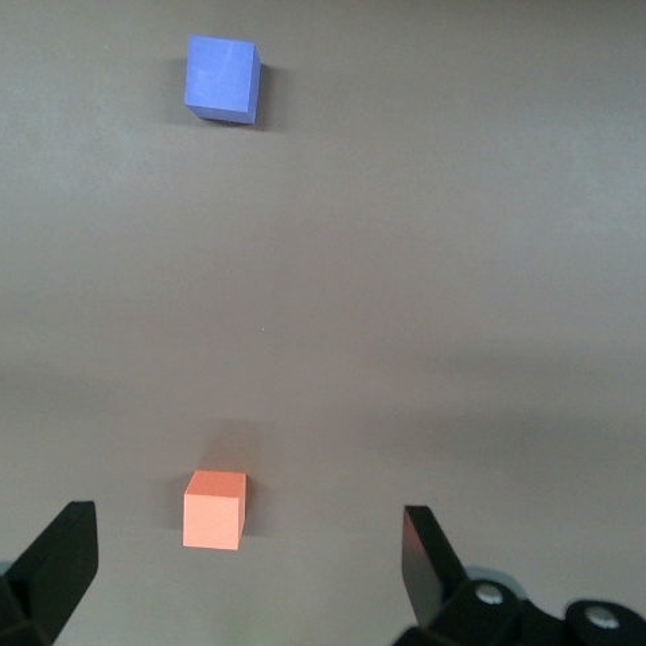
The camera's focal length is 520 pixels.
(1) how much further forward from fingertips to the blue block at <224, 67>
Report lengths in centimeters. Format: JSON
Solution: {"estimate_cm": 34.2}
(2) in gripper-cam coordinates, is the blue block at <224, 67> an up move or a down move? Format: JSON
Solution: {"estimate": "up"}
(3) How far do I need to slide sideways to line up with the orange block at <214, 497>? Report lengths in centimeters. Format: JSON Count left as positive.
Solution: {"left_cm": 6.6}
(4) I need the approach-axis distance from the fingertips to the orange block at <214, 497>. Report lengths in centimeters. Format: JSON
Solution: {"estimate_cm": 38.2}
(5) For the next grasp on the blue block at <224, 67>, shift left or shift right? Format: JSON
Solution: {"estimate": "left"}
